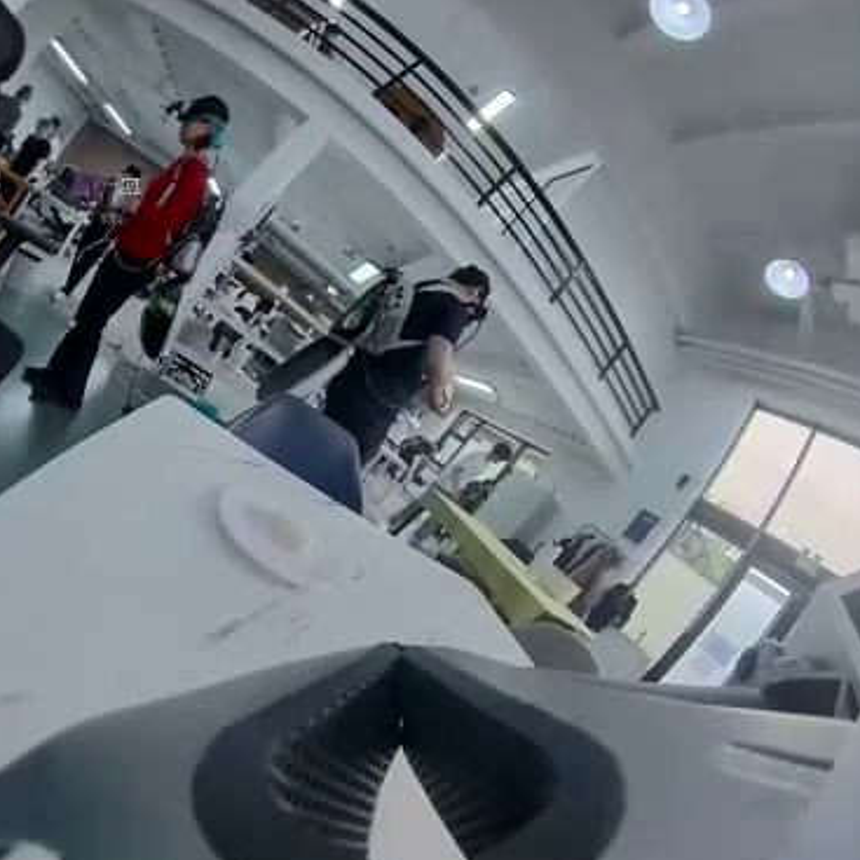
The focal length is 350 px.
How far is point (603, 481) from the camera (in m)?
4.70
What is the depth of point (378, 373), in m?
1.35
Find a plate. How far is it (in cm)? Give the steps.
Location: (270, 530)
Opposite edges: (218, 498), (331, 568)
Span in pixels = √((331 - 218)² + (568 - 498)²) = 133 px
Physical span ≈ 13.6 cm
Distance from the camera = focal length × physical span / span in pixels = 350 × 13.6 / 133 = 35.8 cm
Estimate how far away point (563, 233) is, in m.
3.04
